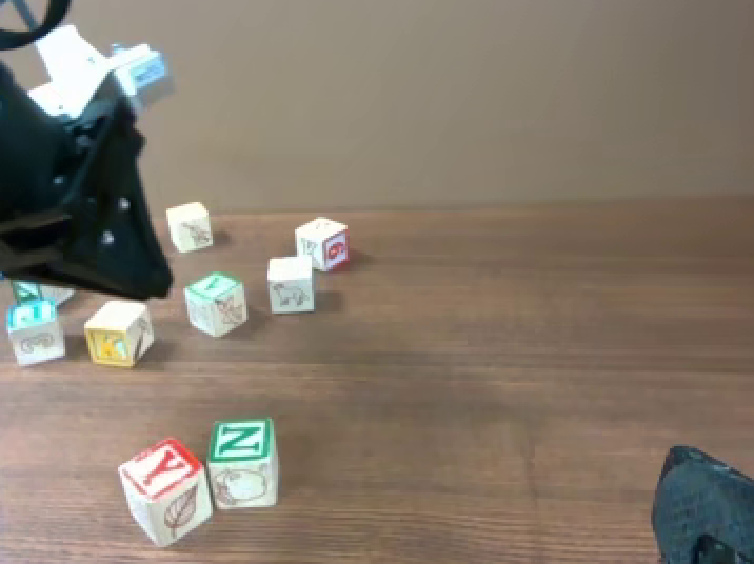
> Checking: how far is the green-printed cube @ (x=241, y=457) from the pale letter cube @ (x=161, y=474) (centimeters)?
about 3.7cm
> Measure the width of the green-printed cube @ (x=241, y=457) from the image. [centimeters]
about 3.2cm
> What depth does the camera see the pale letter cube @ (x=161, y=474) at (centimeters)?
about 31.5cm
